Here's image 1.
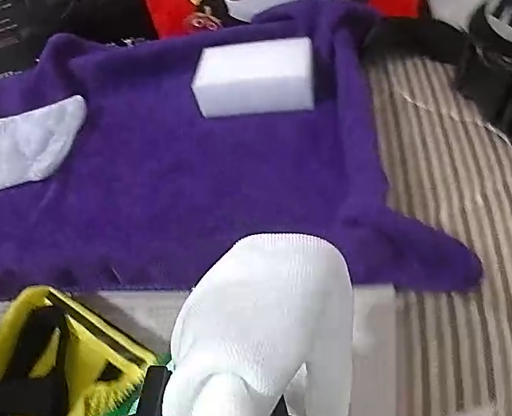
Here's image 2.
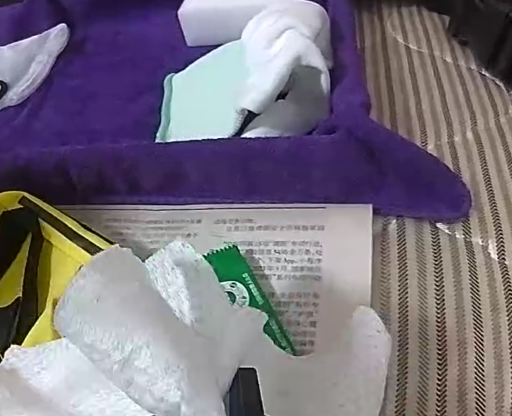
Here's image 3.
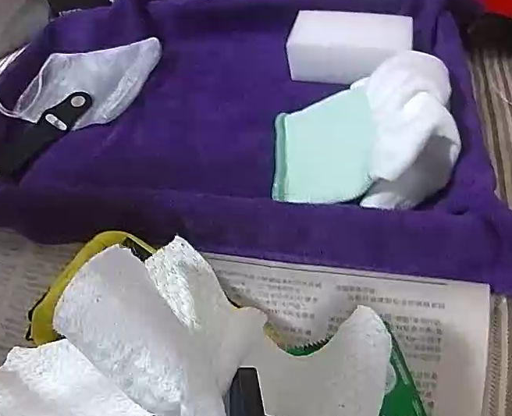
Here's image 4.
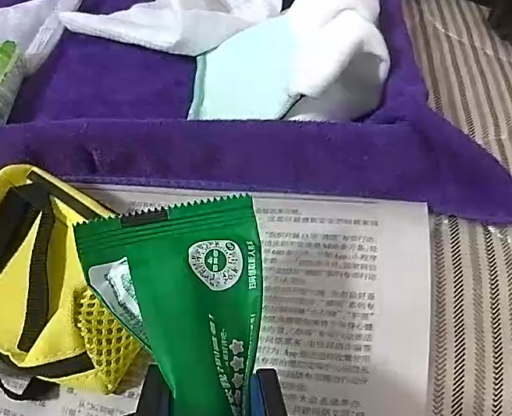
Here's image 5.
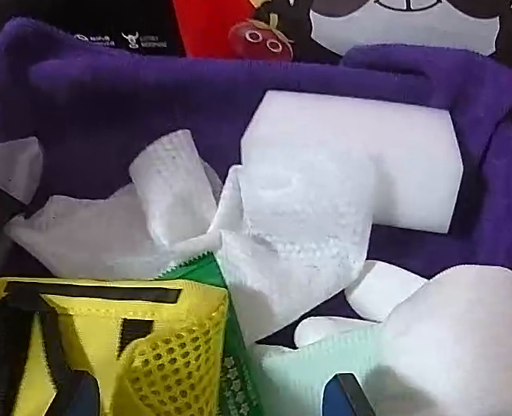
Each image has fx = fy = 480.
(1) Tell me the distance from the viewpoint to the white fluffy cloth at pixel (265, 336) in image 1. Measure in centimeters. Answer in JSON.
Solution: {"value_cm": 9.0}
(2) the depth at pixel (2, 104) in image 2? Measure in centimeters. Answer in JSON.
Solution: {"value_cm": 31.3}
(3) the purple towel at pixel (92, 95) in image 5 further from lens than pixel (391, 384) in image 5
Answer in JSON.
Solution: {"value": true}
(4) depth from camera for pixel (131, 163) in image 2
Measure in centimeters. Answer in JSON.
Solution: {"value_cm": 21.7}
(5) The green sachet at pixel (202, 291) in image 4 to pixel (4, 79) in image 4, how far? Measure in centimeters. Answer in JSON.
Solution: {"value_cm": 20.9}
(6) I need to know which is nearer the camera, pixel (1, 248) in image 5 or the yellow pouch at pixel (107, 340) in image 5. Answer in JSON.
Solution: {"value": "yellow pouch at pixel (107, 340) in image 5"}
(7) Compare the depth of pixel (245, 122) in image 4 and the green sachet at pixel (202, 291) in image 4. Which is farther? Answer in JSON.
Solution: {"value": "pixel (245, 122) in image 4"}
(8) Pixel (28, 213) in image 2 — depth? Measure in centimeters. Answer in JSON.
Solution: {"value_cm": 21.4}
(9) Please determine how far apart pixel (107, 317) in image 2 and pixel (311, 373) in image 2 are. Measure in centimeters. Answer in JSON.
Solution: {"value_cm": 6.5}
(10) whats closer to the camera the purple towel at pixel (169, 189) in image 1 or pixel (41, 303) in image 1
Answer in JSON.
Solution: {"value": "pixel (41, 303) in image 1"}
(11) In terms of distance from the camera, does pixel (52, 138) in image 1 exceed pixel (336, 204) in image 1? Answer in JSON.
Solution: {"value": true}
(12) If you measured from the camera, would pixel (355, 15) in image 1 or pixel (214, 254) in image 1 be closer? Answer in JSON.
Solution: {"value": "pixel (214, 254) in image 1"}
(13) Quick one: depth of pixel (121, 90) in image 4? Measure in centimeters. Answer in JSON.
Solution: {"value_cm": 25.7}
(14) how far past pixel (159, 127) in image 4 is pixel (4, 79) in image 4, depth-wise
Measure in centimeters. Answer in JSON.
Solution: {"value_cm": 5.8}
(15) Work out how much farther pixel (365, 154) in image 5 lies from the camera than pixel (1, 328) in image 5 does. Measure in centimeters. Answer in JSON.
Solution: {"value_cm": 2.5}
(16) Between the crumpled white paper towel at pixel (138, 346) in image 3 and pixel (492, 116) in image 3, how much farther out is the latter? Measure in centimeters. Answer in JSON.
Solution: {"value_cm": 17.2}
